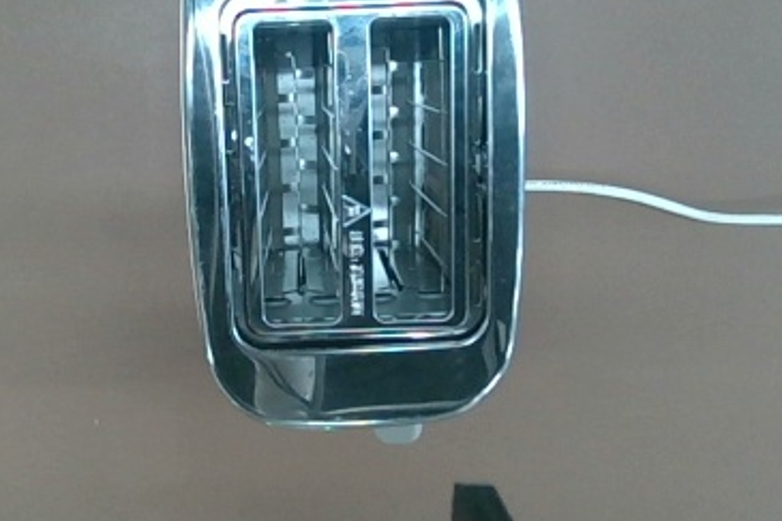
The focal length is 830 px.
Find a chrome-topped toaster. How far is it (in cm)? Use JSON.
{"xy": [350, 187], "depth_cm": 37.9}
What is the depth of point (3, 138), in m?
0.560
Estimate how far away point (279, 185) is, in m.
0.417
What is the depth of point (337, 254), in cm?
38.7
